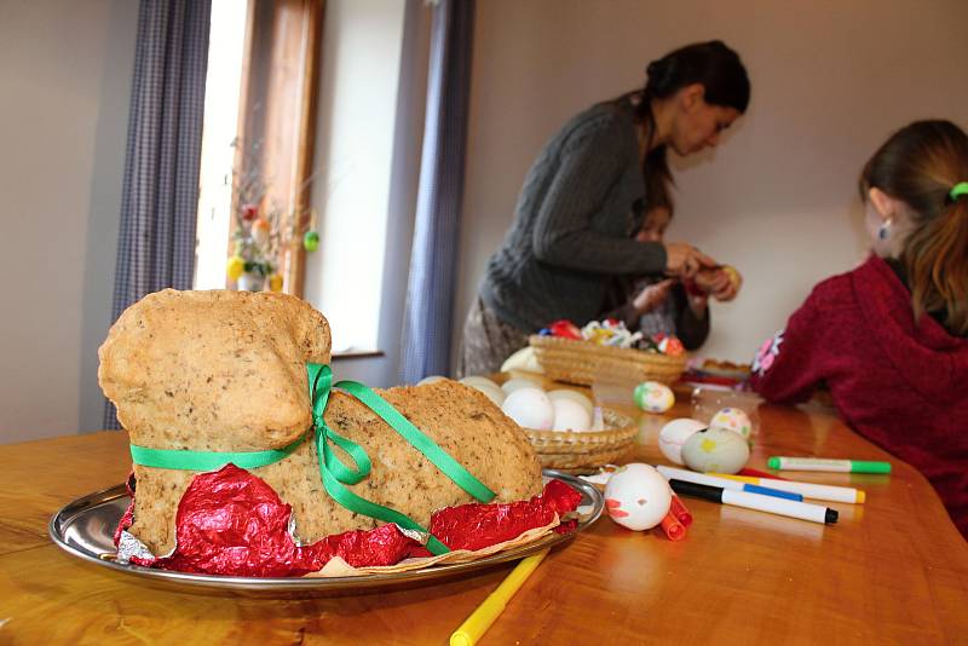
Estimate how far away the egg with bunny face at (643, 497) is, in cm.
57.7
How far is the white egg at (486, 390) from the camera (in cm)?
85.1
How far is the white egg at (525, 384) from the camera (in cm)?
96.4
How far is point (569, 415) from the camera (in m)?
0.808
